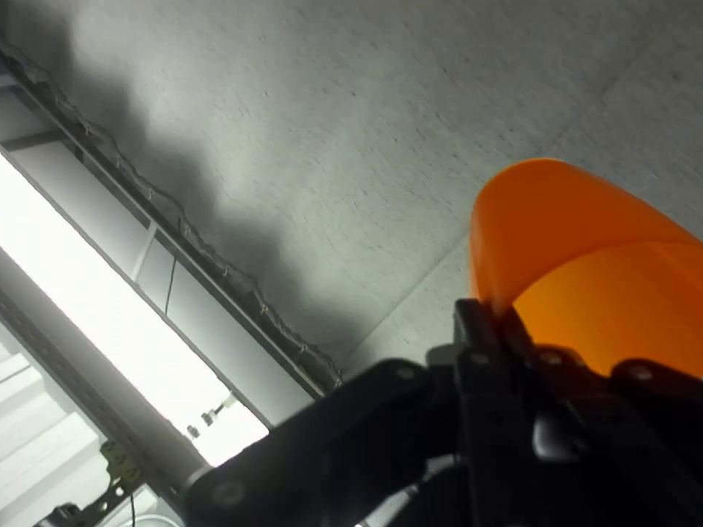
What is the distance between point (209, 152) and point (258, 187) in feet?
0.721

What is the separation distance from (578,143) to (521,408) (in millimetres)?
1065

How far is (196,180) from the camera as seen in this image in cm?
179.2

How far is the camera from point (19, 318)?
5.034ft

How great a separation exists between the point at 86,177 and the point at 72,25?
56.6 cm

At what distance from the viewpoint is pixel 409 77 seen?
3.985ft

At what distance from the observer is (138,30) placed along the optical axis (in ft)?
5.586

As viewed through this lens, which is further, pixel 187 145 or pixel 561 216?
pixel 187 145

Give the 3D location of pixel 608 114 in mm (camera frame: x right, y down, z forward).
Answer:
(487, -282, 991)

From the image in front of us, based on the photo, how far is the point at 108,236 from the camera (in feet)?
7.065

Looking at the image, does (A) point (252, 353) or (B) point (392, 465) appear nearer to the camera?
(B) point (392, 465)

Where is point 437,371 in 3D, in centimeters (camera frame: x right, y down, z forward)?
(2.1, 2.6, 13.0)

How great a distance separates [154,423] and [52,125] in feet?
4.616

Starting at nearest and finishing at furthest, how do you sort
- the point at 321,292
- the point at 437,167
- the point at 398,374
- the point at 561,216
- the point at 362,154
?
the point at 398,374, the point at 561,216, the point at 437,167, the point at 362,154, the point at 321,292

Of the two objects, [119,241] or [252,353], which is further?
[119,241]

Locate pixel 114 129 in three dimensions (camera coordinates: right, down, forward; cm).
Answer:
(-84.1, -47.9, 196.9)

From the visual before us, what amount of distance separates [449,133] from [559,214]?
3.599 feet

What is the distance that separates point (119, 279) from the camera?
170.0 centimetres

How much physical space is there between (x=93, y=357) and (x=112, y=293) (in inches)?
9.67

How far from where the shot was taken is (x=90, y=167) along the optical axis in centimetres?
214.7

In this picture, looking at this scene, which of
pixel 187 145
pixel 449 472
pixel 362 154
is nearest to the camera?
pixel 449 472

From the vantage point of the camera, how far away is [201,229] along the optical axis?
1.864m

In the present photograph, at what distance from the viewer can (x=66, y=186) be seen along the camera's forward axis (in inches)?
86.45
